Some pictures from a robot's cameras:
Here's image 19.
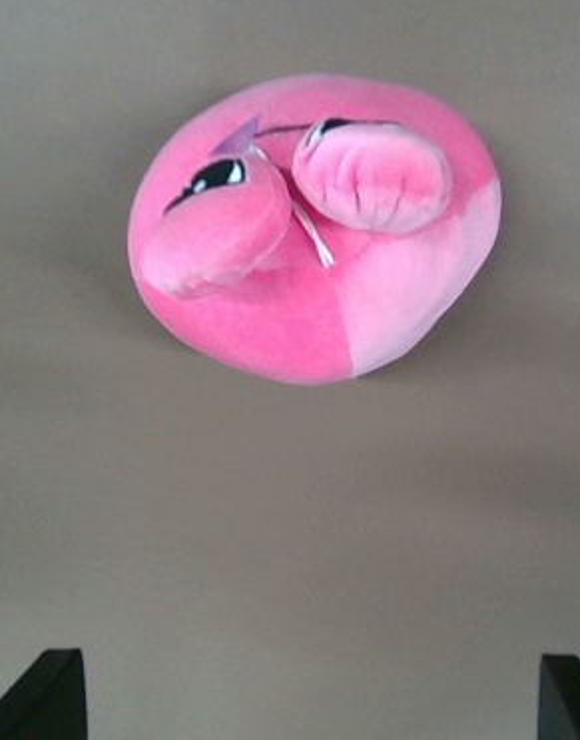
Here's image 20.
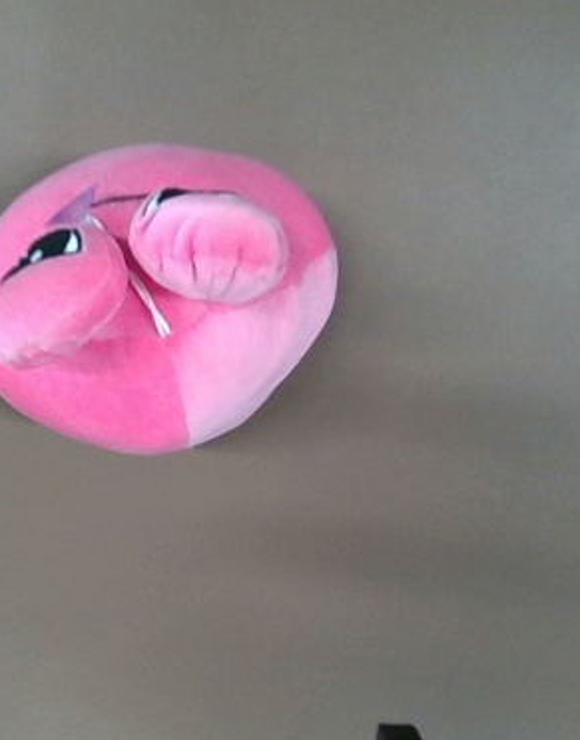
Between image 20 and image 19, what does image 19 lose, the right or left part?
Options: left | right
right
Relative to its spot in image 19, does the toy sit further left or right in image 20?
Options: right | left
left
